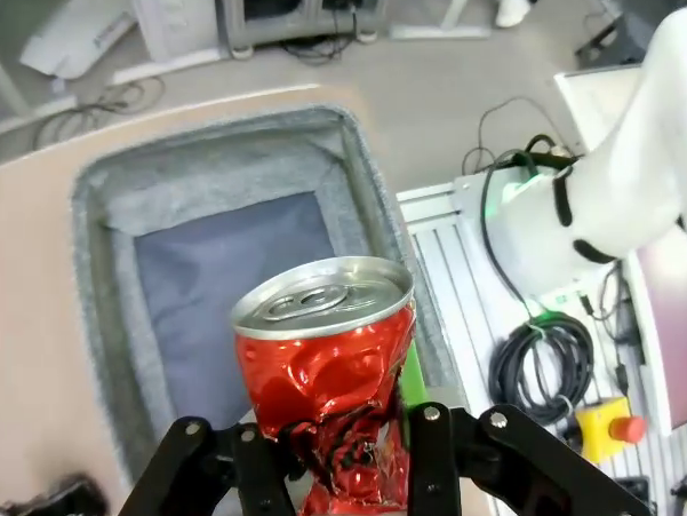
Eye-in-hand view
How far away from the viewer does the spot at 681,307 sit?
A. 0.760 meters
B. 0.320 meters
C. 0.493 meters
C. 0.493 meters

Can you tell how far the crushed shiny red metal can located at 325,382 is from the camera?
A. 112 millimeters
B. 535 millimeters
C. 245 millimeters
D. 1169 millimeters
A. 112 millimeters

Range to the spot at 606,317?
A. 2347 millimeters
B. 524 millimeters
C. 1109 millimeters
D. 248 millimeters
B. 524 millimeters

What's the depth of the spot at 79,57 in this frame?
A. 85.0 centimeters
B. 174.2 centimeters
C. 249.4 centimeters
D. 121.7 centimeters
D. 121.7 centimeters

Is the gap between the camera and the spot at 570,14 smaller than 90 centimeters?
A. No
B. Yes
A. No

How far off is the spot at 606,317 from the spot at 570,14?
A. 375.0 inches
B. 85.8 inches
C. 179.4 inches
B. 85.8 inches

